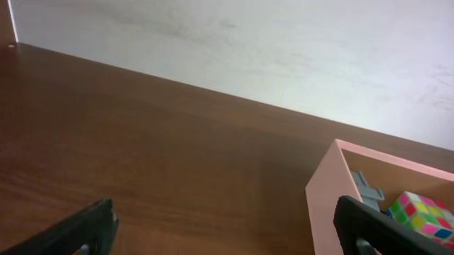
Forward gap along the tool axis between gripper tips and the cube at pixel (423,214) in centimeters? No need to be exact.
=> 14
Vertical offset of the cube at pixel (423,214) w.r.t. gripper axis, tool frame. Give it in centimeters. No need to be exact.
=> down: 15
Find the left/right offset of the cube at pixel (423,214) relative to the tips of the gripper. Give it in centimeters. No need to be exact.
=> right: 24
